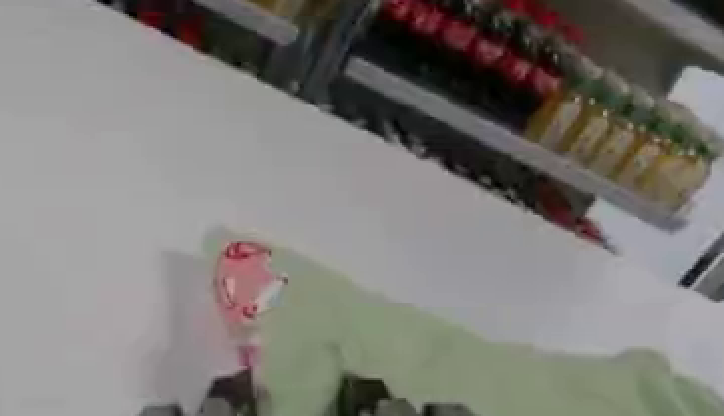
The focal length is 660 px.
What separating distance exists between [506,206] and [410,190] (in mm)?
153

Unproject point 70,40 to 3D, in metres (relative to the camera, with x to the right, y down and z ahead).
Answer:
(-0.191, -0.110, 0.409)

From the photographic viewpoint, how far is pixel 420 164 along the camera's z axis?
1.994ft

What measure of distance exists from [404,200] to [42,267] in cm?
31.5

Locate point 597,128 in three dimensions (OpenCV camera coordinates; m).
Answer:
(0.483, -0.164, 1.472)

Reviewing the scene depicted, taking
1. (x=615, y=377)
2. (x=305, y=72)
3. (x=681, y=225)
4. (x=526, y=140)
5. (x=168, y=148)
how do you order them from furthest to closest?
(x=681, y=225)
(x=526, y=140)
(x=305, y=72)
(x=615, y=377)
(x=168, y=148)

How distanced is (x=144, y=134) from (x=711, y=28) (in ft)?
4.461

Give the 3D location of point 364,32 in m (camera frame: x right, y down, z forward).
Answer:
(0.000, -0.326, 1.255)

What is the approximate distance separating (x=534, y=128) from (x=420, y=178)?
959 mm

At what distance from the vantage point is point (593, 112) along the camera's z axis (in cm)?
145.9

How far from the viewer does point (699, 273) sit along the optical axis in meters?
1.534

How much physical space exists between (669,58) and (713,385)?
1480mm

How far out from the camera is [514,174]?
170.6 cm

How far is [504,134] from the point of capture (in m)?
1.403

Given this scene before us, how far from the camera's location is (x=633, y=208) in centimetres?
156.1

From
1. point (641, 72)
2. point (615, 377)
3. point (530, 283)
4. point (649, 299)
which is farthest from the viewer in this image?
point (641, 72)

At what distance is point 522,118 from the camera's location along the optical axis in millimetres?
1466

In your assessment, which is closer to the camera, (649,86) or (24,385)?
(24,385)

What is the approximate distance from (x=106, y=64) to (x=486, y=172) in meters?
1.356

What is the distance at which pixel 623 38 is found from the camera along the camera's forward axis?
1754 mm

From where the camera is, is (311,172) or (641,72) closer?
(311,172)

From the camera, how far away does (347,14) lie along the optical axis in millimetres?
1174

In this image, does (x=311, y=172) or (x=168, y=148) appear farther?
(x=311, y=172)
